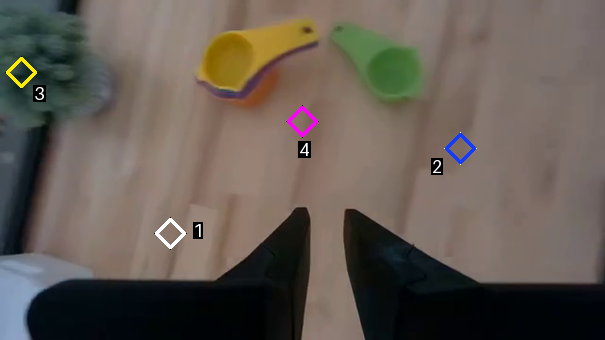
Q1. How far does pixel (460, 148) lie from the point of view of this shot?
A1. That's 0.348m.

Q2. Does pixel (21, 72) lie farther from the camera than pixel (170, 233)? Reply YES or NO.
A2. NO.

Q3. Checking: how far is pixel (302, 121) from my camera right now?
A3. Somewhere near 0.385m.

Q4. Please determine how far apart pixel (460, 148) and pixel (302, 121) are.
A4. It comes to 0.188m.

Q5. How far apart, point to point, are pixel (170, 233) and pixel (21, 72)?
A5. Close to 0.242m.

